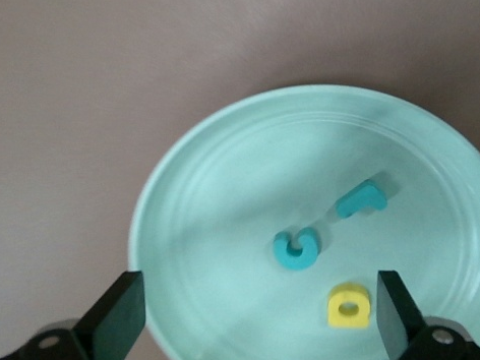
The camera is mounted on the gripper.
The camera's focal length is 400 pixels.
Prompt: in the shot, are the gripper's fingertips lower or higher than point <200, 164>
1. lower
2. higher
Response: 1

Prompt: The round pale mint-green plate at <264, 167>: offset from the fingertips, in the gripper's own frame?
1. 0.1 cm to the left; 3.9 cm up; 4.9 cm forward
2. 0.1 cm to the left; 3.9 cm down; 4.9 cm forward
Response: 1

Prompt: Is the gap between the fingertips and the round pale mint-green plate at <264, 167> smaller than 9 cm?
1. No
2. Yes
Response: 2

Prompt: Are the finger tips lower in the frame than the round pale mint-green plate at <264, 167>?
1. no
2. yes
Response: 2

